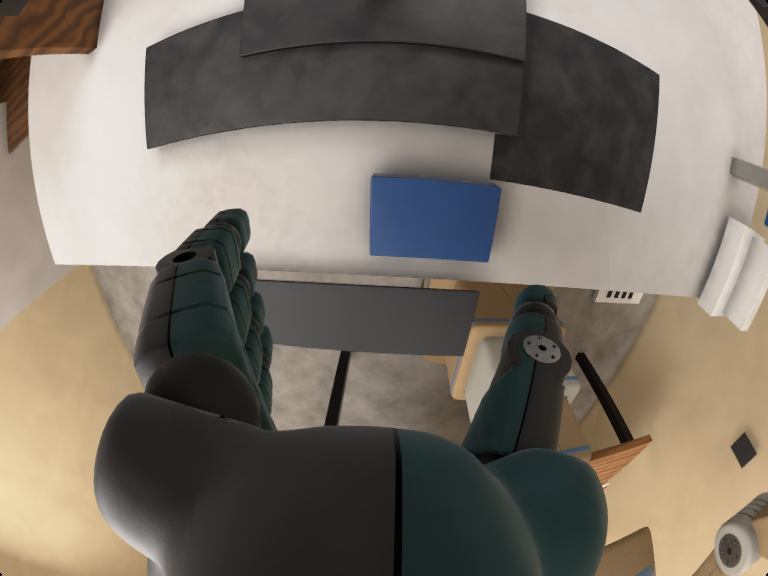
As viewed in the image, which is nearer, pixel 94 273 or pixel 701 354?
pixel 701 354

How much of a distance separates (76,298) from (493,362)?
2365mm

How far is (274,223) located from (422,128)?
210 millimetres

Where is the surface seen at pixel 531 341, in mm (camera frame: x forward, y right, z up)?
(112, 64, -23)

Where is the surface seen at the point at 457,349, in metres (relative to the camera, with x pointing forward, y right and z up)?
(0.394, 0.104, -0.087)

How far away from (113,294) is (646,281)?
2.534 m

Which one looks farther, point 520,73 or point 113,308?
point 113,308

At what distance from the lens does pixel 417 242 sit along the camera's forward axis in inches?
12.34

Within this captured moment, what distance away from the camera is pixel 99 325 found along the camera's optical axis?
4.389 feet

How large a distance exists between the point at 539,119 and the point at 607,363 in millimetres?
1925

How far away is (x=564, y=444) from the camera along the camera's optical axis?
1.603 feet

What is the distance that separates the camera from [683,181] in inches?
10.13

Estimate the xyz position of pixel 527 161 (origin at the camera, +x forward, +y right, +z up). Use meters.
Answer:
(0.285, 0.167, 0.147)

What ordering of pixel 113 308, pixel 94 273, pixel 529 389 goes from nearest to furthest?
pixel 529 389 → pixel 94 273 → pixel 113 308

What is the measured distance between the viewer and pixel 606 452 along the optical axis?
2.582 feet

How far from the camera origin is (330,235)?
0.345m

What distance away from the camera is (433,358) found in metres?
1.186

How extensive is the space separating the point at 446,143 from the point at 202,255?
0.913ft

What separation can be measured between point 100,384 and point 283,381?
1504 mm

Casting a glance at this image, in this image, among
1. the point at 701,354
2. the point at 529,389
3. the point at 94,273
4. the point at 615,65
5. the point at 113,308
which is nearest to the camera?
the point at 529,389

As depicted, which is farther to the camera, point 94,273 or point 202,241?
point 94,273

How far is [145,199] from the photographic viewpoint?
0.318 metres

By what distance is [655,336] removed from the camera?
1.184 m
